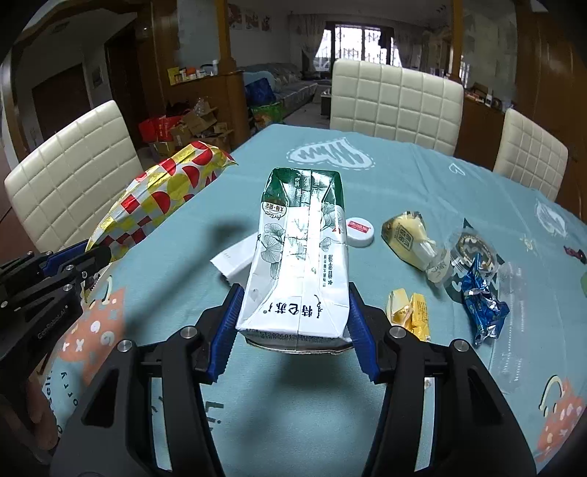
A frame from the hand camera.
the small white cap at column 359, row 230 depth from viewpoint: 25 cm
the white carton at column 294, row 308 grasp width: 5 cm
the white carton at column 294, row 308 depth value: 10 cm
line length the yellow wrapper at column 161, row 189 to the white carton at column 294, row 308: 15 cm
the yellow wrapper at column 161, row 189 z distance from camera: 17 cm
